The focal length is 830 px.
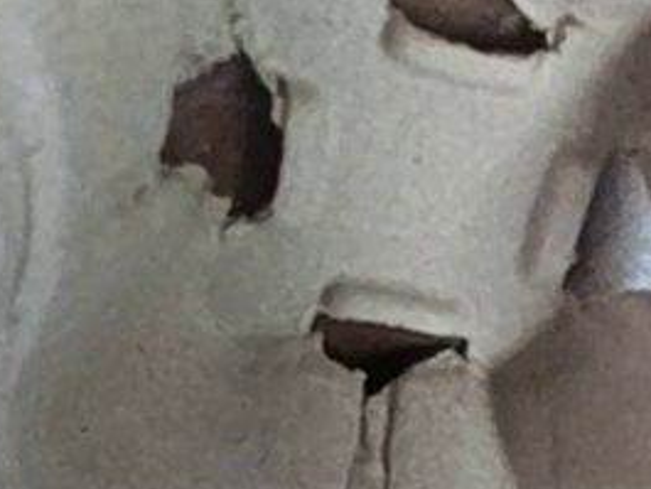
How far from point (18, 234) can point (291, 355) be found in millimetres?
47

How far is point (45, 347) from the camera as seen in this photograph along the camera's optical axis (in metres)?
0.082

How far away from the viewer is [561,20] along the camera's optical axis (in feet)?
0.318

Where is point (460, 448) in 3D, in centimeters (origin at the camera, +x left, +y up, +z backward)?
(-1.7, -2.6, -10.4)

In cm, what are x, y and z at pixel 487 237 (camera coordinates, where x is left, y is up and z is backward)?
(-2.1, 0.1, -10.7)

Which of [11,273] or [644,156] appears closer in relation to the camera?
[11,273]

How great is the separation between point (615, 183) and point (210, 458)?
62mm

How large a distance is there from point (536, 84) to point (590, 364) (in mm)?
37

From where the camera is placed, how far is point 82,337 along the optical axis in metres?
0.086

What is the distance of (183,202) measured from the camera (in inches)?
4.11

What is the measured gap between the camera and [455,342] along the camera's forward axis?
113 millimetres

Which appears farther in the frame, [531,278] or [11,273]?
[531,278]

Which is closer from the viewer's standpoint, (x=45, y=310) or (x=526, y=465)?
(x=45, y=310)

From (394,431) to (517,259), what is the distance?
0.028 metres

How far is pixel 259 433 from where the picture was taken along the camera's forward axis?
10.0 centimetres

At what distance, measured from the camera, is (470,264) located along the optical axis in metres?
0.109

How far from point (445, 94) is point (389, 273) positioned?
0.082ft

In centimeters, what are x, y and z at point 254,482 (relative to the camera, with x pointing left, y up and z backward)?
(0.9, -2.8, -9.5)

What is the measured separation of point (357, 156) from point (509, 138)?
0.064 feet

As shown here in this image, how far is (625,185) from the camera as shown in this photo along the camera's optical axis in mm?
101

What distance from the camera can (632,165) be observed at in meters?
0.100
